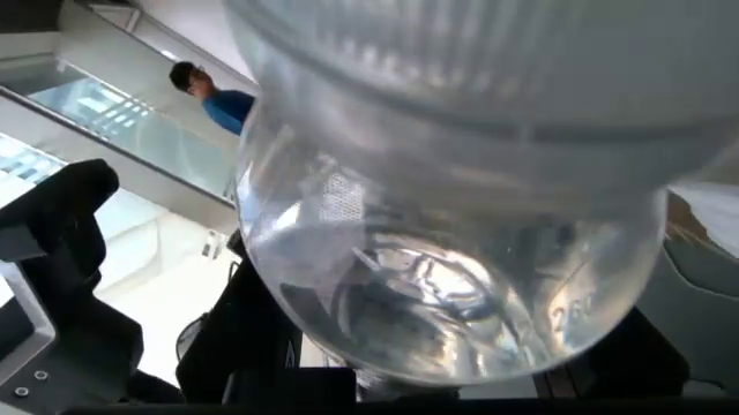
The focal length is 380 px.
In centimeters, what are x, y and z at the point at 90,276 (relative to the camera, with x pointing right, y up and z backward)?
(-20.6, -5.2, -27.8)

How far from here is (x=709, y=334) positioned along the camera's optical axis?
94.1 cm

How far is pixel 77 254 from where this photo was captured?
0.261 meters

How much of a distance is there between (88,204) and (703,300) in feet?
4.375

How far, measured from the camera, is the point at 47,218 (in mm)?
227

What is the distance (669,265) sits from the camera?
109.8 cm

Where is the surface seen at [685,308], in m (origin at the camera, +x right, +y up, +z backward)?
(0.864, -0.278, -1.010)

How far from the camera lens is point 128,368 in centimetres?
30.1

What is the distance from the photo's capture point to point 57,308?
26.5 centimetres

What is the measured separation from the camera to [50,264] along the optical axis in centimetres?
24.9

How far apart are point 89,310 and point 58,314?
0.97 inches

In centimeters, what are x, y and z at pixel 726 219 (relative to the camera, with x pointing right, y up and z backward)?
(35.6, -1.3, -36.9)

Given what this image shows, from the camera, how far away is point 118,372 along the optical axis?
0.296 m

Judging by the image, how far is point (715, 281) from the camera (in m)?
0.983
